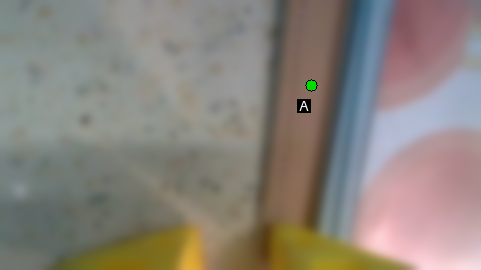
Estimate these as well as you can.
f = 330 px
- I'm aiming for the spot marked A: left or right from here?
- right
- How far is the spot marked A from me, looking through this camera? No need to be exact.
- 3 in
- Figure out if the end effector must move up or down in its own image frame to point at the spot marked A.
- up
